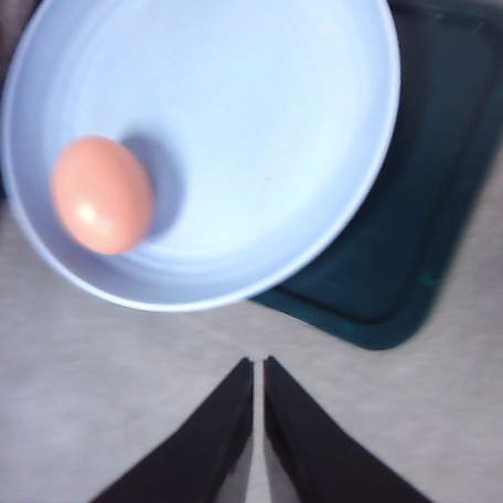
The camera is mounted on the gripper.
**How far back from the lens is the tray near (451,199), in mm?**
roughly 219 millimetres

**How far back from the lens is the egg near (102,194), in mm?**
roughly 228 millimetres

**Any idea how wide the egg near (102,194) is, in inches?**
roughly 1.9 inches

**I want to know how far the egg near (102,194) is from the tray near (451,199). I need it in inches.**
roughly 6.1 inches

